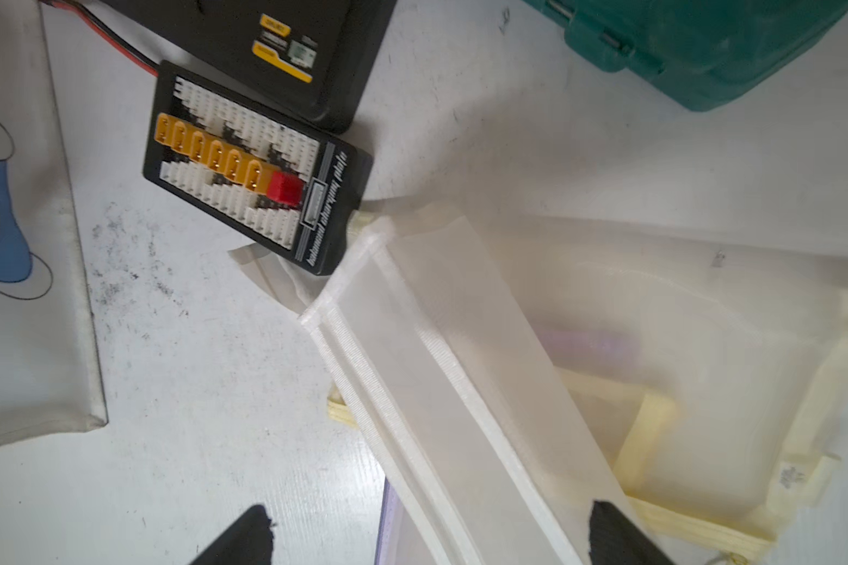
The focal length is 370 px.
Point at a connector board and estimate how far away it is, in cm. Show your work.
Pixel: (248, 164)
Edge pixels: (223, 222), (274, 110)
Span in the image = √((274 - 223)² + (222 - 110)²) = 123 px
Real span ≈ 6.8 cm
Distance = focal length × real span / span in the image = 370 × 6.8 / 123 = 20.5 cm
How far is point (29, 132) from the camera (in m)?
0.27
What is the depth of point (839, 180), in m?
0.14
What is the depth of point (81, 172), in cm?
27.6
